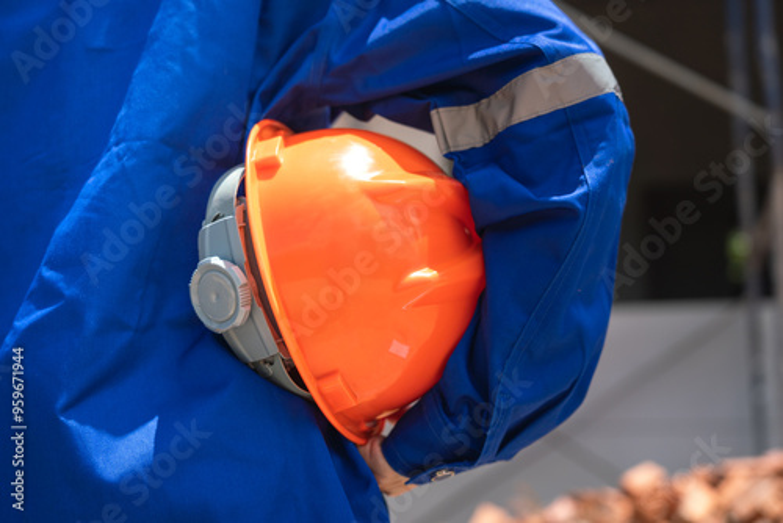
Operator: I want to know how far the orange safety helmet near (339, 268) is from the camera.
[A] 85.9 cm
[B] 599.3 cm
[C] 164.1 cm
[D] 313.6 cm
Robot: [A] 85.9 cm
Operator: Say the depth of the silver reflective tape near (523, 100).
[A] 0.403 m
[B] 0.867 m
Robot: [B] 0.867 m
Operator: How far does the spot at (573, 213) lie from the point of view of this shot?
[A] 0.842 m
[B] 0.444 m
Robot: [A] 0.842 m
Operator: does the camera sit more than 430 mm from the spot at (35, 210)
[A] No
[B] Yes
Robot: [B] Yes
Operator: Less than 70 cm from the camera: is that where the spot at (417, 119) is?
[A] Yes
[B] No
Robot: [B] No
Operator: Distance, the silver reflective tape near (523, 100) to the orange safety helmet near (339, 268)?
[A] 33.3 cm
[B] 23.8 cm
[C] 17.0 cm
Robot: [C] 17.0 cm
